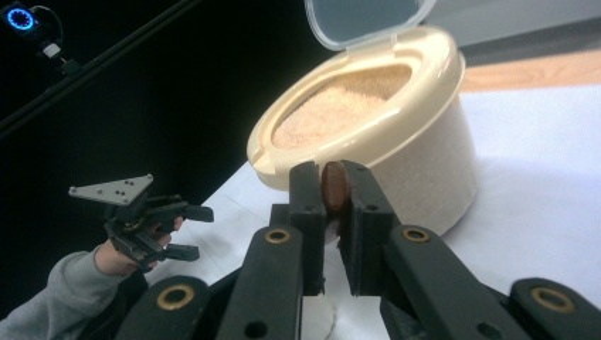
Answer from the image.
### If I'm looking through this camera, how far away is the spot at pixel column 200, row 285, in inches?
2.3 in

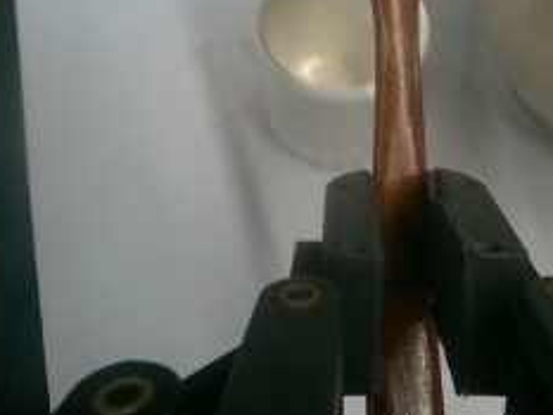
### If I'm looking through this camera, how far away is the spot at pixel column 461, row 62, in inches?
9.8 in

